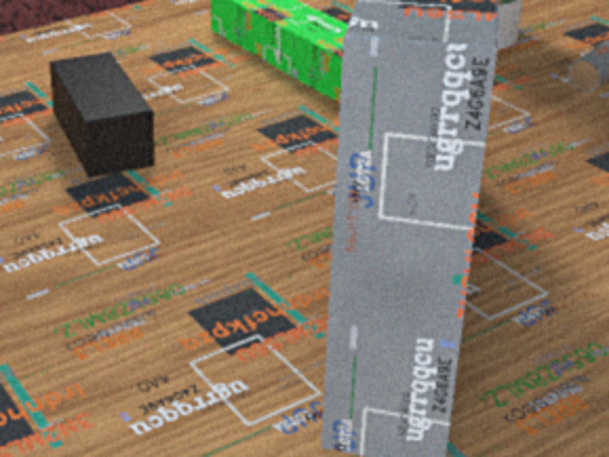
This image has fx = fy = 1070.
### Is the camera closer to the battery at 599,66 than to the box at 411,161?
No

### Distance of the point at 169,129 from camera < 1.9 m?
Yes

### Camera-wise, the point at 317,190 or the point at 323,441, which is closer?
The point at 323,441

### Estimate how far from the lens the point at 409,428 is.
0.514 m

